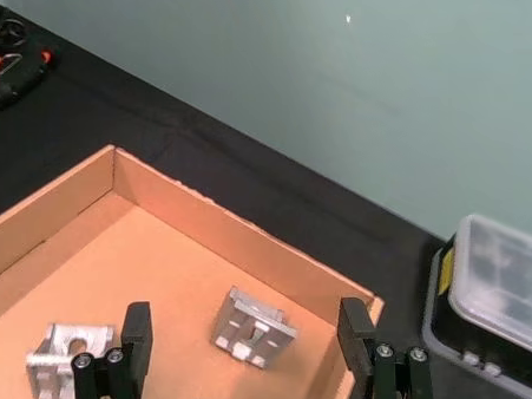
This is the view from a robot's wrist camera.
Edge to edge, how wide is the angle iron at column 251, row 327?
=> 1.6 inches
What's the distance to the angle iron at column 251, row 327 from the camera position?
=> 9.4 inches
